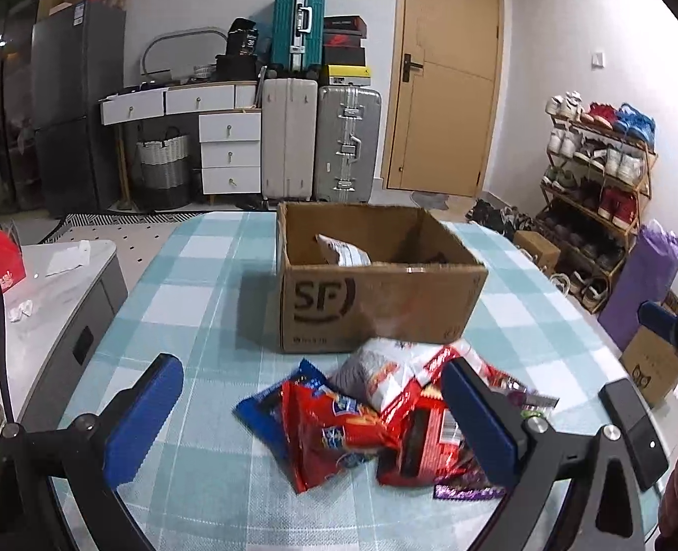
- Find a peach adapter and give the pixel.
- I can't see the peach adapter here.
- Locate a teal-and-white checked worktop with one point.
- (199,304)
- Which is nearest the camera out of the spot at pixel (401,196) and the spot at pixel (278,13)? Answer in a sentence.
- I'd say the spot at pixel (278,13).
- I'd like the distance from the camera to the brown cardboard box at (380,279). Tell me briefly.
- Somewhere near 0.33 m.
